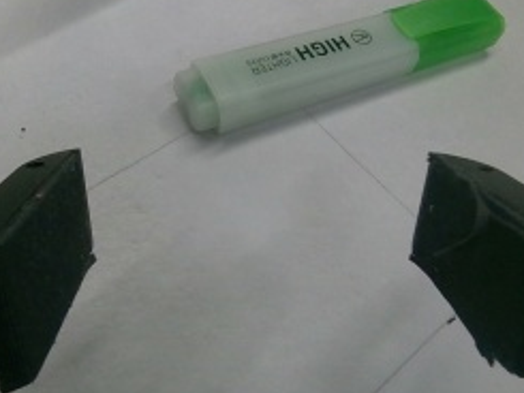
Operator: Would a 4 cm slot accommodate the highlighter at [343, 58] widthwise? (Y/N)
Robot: Y
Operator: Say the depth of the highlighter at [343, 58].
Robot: It's roughly 6.0 in from the lens.
